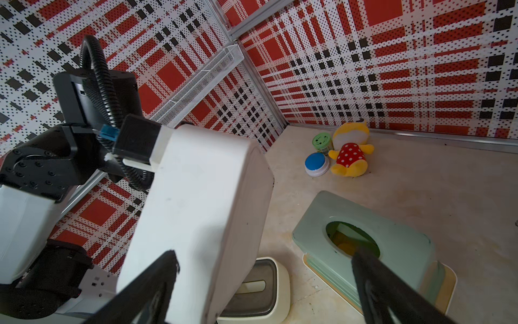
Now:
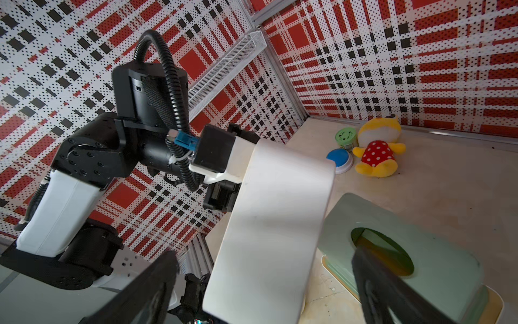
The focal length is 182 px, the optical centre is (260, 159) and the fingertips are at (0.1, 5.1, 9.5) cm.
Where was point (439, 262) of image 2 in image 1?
[399, 244]
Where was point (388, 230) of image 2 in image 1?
[359, 221]
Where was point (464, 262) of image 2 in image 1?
[418, 241]
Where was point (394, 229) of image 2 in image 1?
[362, 219]
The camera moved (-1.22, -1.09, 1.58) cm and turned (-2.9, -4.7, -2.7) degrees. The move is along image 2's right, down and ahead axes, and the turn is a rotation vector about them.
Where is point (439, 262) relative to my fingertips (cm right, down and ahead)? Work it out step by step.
Match in image 1: (399, 244)
Lens distortion: small
Corrected for the turn = (399, 244) rotated by (2.9, 4.7, 2.7) degrees = (416, 245)
Disparity in x = 416 − 439 = -23 px
Pixels from centre = 416 − 260 = 156 px
Depth = (focal length × move right − pixels from centre × move ahead) ÷ disparity = (182 × (-1.22) − 156 × 1.58) ÷ (-23) = (-222.04 − 246.48) ÷ (-23) = -468.52 ÷ (-23) = 20.4 cm
Right of the camera ≈ 20.2 cm
Down from the camera ≈ 10.9 cm
Offset = (right, down, depth) − fingertips = (20.2, 10.9, 20.4) − (0.1, 5.1, 9.5) = (20.1, 5.8, 10.9) cm
Between the fingers? no
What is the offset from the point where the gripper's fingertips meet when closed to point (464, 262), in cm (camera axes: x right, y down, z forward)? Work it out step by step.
Match in image 1: (418, 241)
Lens distortion: small
Corrected for the turn = (418, 241) rotated by (2.9, 4.7, 2.7) degrees = (438, 244)
Disparity in x = 438 − 464 = -26 px
Pixels from centre = 438 − 260 = 178 px
Depth = (focal length × move right − pixels from centre × move ahead) ÷ disparity = (182 × (-1.22) − 178 × 1.58) ÷ (-26) = (-222.04 − 281.24) ÷ (-26) = -503.28 ÷ (-26) = 19.4 cm
Right of the camera ≈ 21.8 cm
Down from the camera ≈ 10.4 cm
Offset = (right, down, depth) − fingertips = (21.8, 10.4, 19.4) − (0.1, 5.1, 9.5) = (21.7, 5.3, 9.9) cm
Between the fingers? no
